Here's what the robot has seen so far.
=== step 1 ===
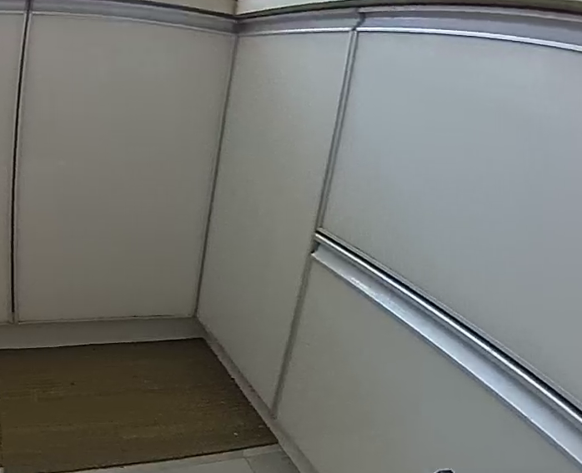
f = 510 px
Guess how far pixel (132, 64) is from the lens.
about 89.6cm
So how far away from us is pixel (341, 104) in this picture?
about 69.3cm
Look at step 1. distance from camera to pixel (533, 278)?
about 43.1cm
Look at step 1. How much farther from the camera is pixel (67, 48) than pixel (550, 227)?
about 40.7cm
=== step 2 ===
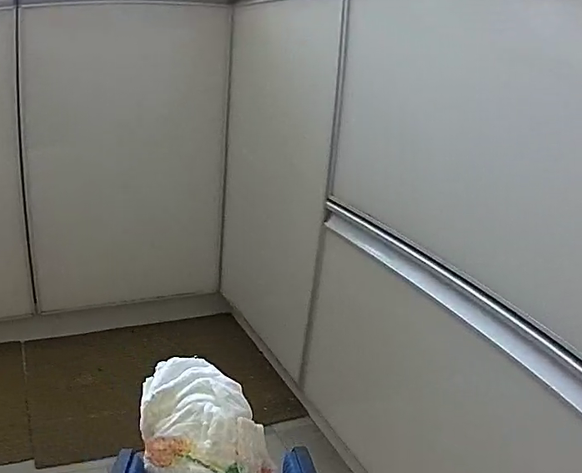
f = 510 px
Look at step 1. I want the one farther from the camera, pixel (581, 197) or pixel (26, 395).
pixel (26, 395)
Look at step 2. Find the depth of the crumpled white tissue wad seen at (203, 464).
about 10.2cm
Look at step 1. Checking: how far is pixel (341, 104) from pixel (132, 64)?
about 43.2cm
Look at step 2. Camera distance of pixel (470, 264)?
about 48.5cm
